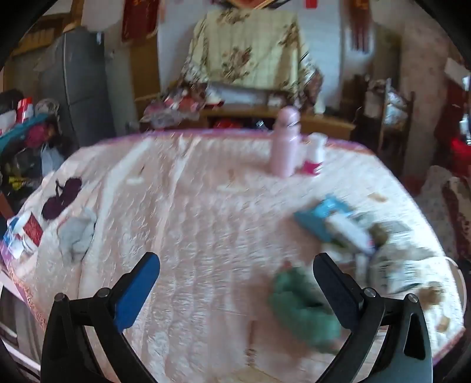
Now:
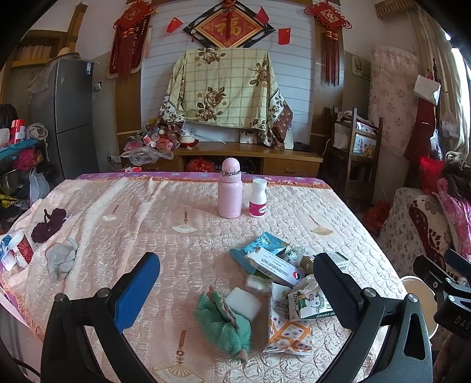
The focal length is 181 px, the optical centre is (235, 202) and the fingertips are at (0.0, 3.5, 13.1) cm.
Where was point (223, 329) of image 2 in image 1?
[314, 316]
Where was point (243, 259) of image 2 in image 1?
[315, 224]
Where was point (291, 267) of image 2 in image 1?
[365, 234]
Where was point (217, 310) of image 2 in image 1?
[301, 292]
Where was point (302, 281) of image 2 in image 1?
[384, 251]
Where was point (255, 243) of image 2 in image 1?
[324, 206]
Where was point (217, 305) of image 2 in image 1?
[300, 286]
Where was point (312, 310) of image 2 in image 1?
[399, 283]
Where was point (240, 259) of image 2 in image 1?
[312, 224]
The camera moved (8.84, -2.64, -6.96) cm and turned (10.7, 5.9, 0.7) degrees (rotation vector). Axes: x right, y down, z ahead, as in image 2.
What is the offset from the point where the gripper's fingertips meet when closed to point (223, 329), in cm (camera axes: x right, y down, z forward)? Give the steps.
Same point in image 1: (314, 316)
Lens distortion: too large to triangulate
Depth ≈ 19.8 cm
Right of the camera ≈ -1.5 cm
Down from the camera ≈ 16.9 cm
Offset = (right, down, depth) - fingertips = (-1.5, 16.9, 19.8) - (0.0, 3.5, 13.1) = (-1.5, 13.4, 6.7) cm
Between the fingers? no
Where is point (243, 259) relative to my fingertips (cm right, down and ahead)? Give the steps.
Same point in image 1: (315, 224)
Lens distortion: too large to triangulate
Depth ≈ 34.8 cm
Right of the camera ≈ 1.5 cm
Down from the camera ≈ 11.3 cm
Offset = (right, down, depth) - fingertips = (1.5, 11.3, 34.8) - (0.0, 3.5, 13.1) = (1.5, 7.8, 21.7) cm
Between the fingers? no
